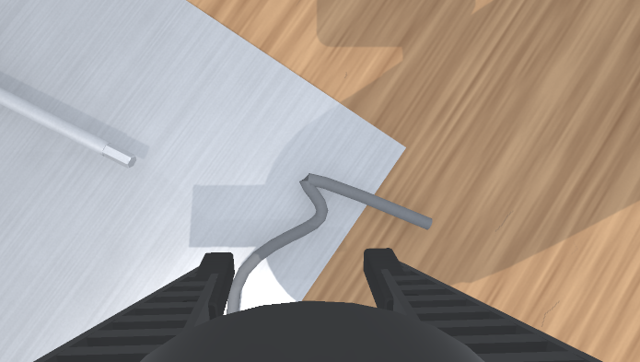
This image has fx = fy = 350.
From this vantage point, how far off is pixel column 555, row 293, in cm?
approximately 13 centimetres

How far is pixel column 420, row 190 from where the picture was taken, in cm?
approximately 13 centimetres

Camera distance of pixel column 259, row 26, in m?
approximately 0.14 metres

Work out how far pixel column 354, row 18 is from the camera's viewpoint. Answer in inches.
approximately 5 inches

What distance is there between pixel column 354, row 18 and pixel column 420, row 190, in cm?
approximately 7 centimetres

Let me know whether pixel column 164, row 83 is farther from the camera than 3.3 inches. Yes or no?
yes

